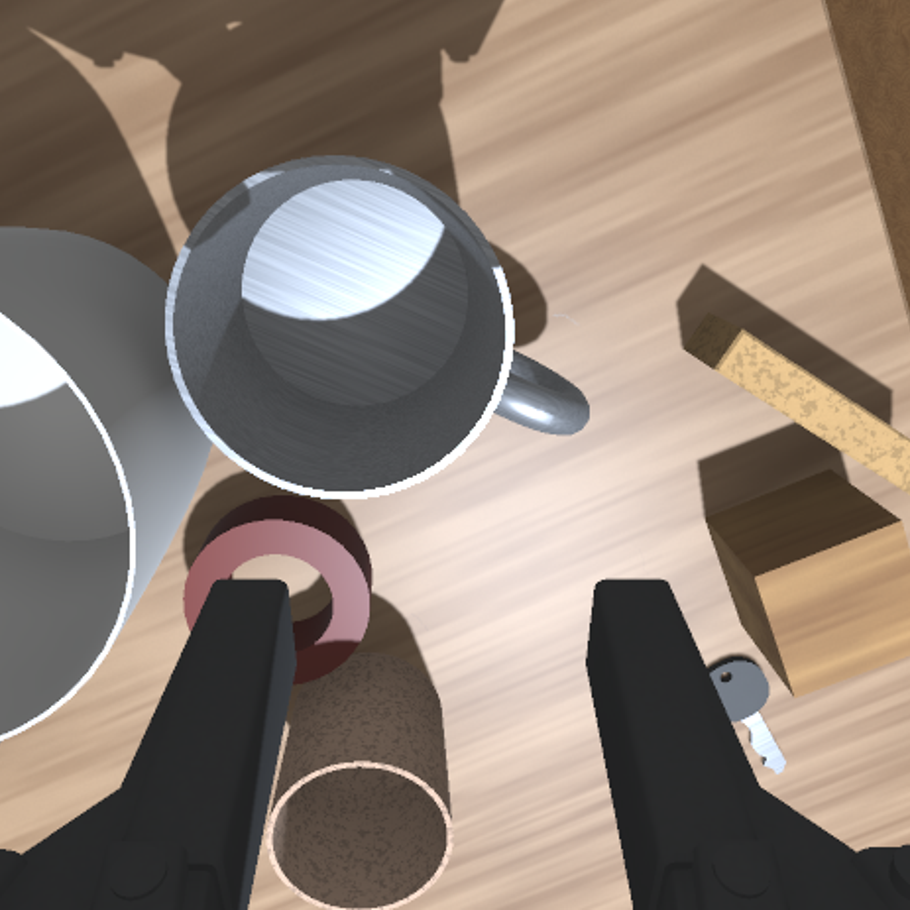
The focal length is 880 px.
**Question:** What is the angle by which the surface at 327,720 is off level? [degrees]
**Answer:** 89

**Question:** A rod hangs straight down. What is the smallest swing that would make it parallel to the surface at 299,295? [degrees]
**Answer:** 90

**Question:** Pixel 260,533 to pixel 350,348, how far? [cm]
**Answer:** 5.7

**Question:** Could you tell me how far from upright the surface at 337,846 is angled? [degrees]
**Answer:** 1

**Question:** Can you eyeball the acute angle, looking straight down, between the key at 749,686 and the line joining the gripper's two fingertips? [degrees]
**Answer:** 60

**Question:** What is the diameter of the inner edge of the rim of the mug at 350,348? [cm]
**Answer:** 6.8

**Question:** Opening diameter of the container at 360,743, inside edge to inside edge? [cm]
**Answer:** 4.6

